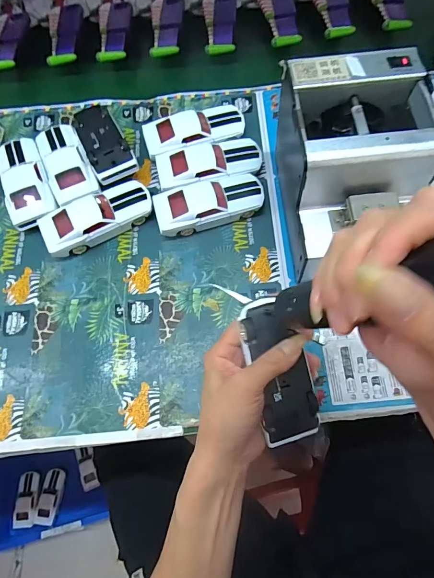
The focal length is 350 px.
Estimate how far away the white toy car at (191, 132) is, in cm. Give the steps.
Edge pixels: (144, 141), (243, 115)
Real size ~ 13.4 cm
Size in pixels = sqrt((243 - 144)**2 + (141 - 115)**2) = 102 px
Distance from the camera = focal length * real size / size in pixels = 350 * 13.4 / 102 = 46.0 cm
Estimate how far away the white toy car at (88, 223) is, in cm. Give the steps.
Edge pixels: (44, 243), (149, 191)
Real size ~ 14.0 cm
Size in pixels = sqrt((149 - 44)**2 + (243 - 191)**2) = 117 px
Distance from the camera = focal length * real size / size in pixels = 350 * 14.0 / 117 = 41.9 cm
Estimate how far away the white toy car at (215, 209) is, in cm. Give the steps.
Edge pixels: (156, 219), (263, 188)
Real size ~ 13.4 cm
Size in pixels = sqrt((263 - 156)**2 + (219 - 188)**2) = 111 px
Distance from the camera = focal length * real size / size in pixels = 350 * 13.4 / 111 = 42.3 cm
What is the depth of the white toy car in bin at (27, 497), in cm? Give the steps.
Edge pixels: (31, 471), (21, 529)
Real size ~ 16.1 cm
Size in pixels = sqrt((31 - 21)**2 + (529 - 471)**2) = 59 px
Distance from the camera = focal length * real size / size in pixels = 350 * 16.1 / 59 = 95.5 cm
